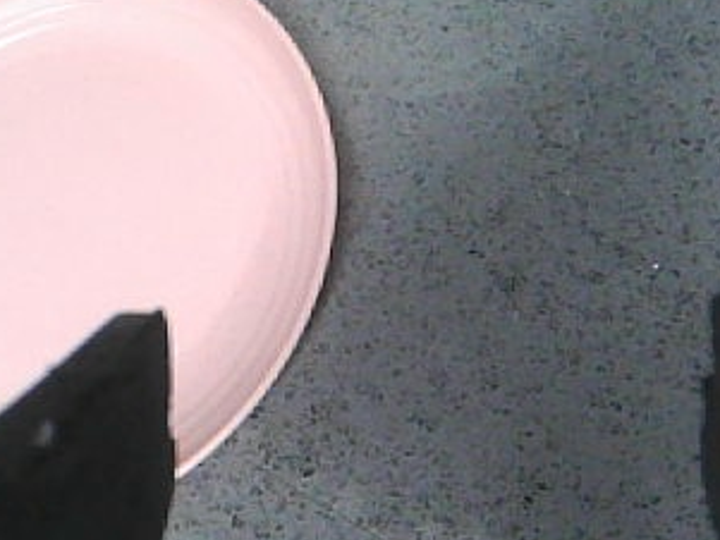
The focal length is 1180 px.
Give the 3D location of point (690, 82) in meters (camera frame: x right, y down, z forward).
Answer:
(0.106, -0.060, 0.371)

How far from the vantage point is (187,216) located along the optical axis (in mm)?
391

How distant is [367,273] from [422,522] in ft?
0.251

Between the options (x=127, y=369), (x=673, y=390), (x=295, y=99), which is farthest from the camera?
(x=295, y=99)

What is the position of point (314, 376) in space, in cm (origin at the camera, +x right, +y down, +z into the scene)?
(-1.4, 3.2, 37.4)

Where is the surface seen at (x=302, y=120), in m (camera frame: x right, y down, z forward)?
(-0.019, -0.048, 0.378)

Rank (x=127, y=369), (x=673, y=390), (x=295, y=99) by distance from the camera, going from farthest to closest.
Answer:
1. (x=295, y=99)
2. (x=673, y=390)
3. (x=127, y=369)

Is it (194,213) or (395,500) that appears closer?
(395,500)

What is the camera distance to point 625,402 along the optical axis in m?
0.352

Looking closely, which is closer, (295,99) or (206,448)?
(206,448)

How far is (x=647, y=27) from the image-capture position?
37.9 cm

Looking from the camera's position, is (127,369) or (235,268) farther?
(235,268)

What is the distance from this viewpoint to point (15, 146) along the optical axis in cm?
41.0

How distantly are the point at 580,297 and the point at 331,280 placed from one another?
3.10 inches

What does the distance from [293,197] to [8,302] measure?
0.324 ft

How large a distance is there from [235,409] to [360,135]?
0.098 meters

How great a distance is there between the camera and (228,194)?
15.34 inches

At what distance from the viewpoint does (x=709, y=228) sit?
359 mm

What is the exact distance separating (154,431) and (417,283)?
0.872 ft

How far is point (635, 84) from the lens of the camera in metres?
0.375

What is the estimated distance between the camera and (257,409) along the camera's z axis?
0.375 m

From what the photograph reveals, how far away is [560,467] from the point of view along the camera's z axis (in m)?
0.351

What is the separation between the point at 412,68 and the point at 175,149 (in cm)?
8.4
